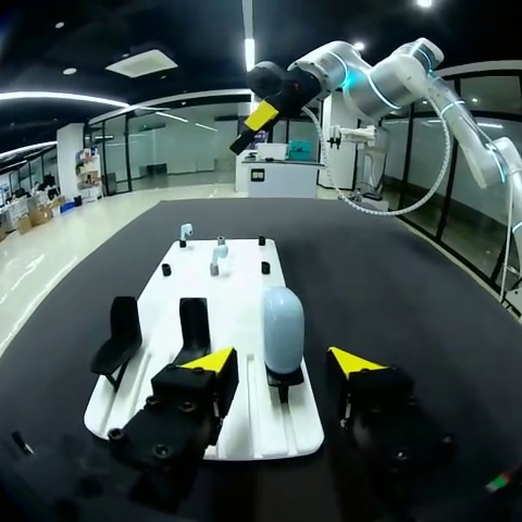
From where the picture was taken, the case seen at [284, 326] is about 4.3 inches away.
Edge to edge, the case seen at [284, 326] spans 0.8 inches.
